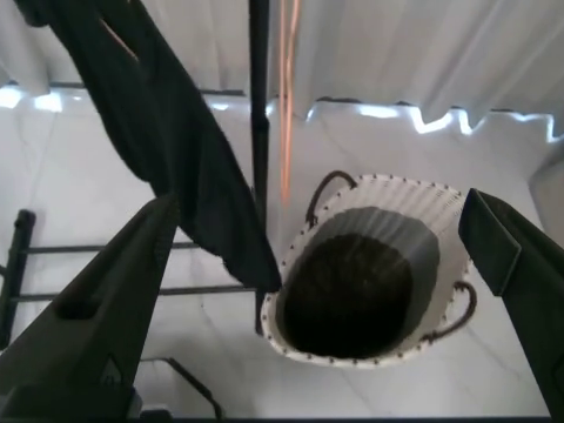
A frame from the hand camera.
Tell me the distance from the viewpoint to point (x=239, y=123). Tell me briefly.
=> Its depth is about 1.40 m.
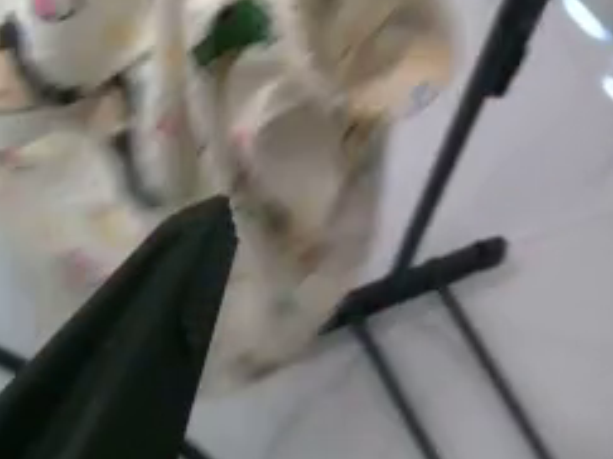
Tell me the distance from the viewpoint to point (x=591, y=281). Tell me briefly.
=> Its depth is about 1.26 m.
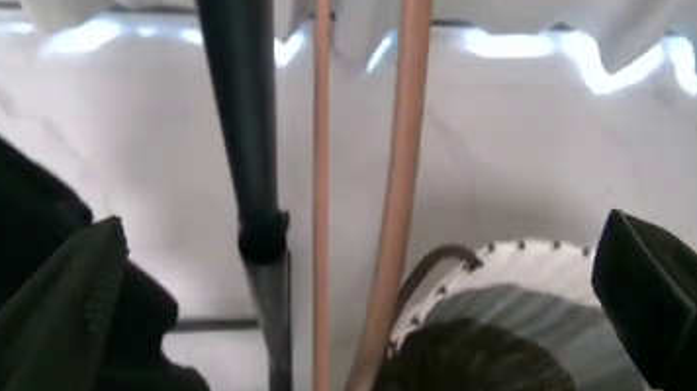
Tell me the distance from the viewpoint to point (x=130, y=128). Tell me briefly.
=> Its depth is about 1.13 m.
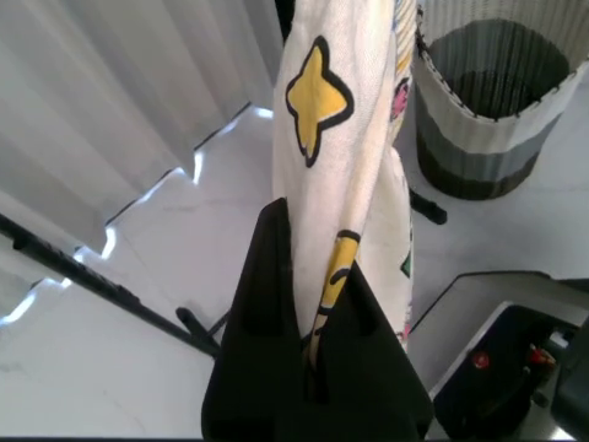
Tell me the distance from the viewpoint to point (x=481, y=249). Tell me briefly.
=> Its depth is about 1.13 m.
